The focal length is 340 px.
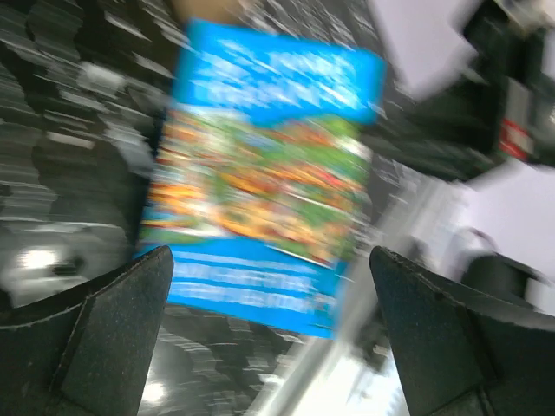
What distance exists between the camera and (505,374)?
6.5cm

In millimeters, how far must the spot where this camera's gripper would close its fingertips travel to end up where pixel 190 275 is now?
83

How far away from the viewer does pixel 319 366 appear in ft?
1.12

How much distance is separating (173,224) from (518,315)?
182 millimetres

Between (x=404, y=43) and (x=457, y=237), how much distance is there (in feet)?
1.13

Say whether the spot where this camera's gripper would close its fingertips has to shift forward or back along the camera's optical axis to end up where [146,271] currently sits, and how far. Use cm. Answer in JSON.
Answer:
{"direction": "back", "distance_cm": 3.1}

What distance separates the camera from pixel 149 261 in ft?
0.40

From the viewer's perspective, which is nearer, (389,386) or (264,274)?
(264,274)

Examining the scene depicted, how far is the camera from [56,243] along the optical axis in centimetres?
20.9

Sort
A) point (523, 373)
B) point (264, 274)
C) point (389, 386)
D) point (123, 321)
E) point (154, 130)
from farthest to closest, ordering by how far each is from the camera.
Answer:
point (389, 386) > point (154, 130) > point (264, 274) > point (123, 321) > point (523, 373)

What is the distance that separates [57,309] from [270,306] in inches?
5.79

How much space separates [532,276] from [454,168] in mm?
223

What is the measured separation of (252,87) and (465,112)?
14.6cm

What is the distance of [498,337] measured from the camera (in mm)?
67

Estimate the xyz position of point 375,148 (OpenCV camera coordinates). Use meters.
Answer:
(0.066, -0.042, 0.228)

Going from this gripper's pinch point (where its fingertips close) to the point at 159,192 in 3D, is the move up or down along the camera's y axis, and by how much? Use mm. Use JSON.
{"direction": "up", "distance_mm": 31}

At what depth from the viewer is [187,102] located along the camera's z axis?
0.22 metres

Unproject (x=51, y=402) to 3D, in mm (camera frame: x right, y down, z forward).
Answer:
(-49, 41, 72)

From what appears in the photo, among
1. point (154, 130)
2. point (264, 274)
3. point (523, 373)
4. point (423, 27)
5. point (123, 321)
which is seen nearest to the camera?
point (523, 373)

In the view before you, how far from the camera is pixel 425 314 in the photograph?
0.324 ft

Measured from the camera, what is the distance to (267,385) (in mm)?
297

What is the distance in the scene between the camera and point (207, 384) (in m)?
0.26

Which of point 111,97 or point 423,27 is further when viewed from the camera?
point 423,27

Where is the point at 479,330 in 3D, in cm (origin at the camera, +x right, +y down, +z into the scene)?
(4.3, 2.6, 7.2)

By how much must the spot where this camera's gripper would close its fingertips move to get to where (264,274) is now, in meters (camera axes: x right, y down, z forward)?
(-0.007, 0.021, 0.065)

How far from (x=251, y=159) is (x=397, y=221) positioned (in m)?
0.32

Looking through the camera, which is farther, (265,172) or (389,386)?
(389,386)
